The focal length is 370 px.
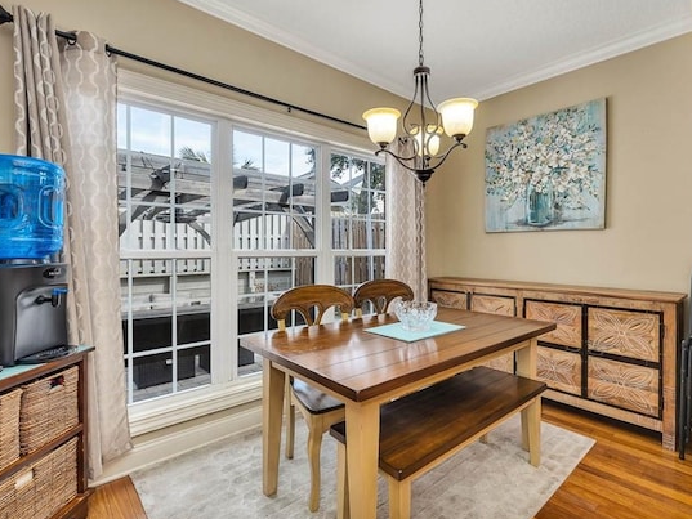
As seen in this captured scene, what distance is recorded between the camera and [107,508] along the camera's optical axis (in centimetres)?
186

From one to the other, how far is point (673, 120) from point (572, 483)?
2.52m

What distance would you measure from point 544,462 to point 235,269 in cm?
228

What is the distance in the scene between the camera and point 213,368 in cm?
256

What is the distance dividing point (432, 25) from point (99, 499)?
134 inches

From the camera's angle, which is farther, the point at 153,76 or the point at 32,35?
the point at 153,76

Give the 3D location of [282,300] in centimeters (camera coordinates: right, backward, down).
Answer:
(-33, -198, 22)

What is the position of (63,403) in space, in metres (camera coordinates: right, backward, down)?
(-1.20, -1.68, 0.62)

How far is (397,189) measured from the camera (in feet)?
11.1

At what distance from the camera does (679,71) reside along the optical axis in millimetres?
2445

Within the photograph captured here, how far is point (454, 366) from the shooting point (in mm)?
1475

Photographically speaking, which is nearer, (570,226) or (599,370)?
(599,370)

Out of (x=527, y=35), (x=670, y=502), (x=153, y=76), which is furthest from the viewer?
(x=527, y=35)

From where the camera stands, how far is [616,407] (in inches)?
93.8

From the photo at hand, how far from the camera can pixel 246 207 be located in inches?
106

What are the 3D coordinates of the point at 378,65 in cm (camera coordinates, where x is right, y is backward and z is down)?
(28, -310, -162)

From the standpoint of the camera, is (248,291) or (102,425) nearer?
(102,425)

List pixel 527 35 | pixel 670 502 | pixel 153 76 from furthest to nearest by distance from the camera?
1. pixel 527 35
2. pixel 153 76
3. pixel 670 502

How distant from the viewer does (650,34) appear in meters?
2.52

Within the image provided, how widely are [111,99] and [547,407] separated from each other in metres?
3.55

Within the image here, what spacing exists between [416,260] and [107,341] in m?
2.47

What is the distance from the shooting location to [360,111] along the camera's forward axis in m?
3.28

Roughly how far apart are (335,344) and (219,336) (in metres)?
1.17
